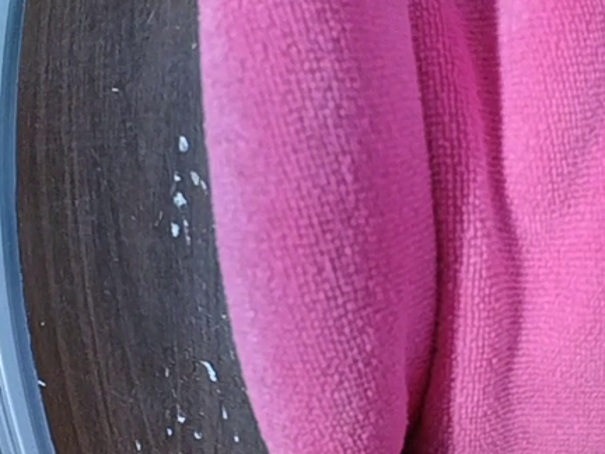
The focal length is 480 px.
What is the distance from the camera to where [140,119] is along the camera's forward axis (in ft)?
0.43

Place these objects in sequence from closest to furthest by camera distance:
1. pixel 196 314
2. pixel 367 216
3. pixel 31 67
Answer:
1. pixel 367 216
2. pixel 196 314
3. pixel 31 67

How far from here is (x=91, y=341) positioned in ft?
0.52

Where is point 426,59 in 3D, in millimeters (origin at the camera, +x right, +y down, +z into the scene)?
(19, -25, 67)

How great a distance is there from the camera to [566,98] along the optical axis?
0.205 ft

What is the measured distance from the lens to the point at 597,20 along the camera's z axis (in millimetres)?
58

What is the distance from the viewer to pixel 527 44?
6.5 cm

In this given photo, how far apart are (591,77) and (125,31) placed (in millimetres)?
127

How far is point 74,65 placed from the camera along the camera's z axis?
0.480 ft

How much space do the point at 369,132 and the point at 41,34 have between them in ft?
0.54

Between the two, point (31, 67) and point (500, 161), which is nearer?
point (500, 161)

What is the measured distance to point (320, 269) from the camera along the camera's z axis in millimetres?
62

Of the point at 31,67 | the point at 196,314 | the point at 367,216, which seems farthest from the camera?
the point at 31,67

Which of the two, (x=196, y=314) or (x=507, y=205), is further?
(x=196, y=314)

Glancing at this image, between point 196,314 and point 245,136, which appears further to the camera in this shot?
point 196,314

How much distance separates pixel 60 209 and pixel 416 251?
0.14 meters

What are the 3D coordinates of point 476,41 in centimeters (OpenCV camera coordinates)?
(2.8, -3.0, 7.0)

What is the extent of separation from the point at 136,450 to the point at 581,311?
15.3 centimetres

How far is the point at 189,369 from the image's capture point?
0.430 feet

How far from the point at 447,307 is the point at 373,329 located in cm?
1.5

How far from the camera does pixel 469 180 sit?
0.07 meters

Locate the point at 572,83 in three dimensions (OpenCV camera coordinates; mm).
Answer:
(41, -22, 62)
